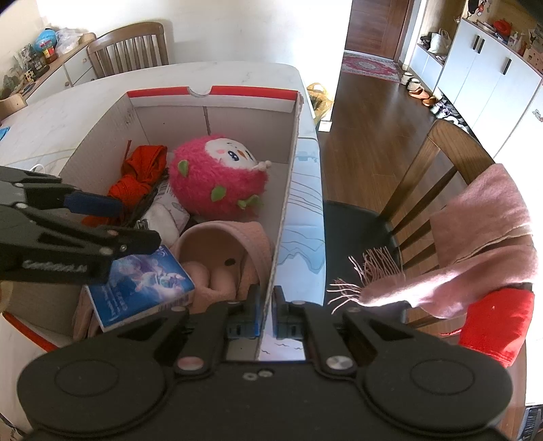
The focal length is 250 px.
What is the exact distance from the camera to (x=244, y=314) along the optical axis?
0.094 metres

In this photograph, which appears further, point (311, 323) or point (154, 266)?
point (154, 266)

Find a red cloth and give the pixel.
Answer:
(492, 322)

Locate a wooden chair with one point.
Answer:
(441,176)

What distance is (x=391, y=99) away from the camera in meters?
1.779

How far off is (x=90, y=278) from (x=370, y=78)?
2599 mm

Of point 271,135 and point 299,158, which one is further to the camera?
point 299,158

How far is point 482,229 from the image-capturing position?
1.012ft

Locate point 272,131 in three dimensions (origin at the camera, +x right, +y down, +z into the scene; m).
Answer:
(0.005, -0.114, 0.272)

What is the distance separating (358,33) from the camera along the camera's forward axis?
2.003m

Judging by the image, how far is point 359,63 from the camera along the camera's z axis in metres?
2.086

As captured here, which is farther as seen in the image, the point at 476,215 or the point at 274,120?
the point at 476,215

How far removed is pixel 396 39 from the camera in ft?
6.430

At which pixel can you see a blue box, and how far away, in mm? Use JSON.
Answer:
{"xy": [143, 285], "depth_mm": 159}

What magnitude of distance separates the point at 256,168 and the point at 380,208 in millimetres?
1125

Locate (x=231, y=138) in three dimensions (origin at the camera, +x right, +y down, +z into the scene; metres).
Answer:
(-0.044, -0.113, 0.290)

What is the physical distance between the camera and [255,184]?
0.230 meters

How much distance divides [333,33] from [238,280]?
125.9 cm

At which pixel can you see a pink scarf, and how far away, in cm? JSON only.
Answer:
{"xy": [475, 237], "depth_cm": 32.4}

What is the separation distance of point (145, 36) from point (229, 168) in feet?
3.906

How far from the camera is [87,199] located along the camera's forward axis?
16.9cm
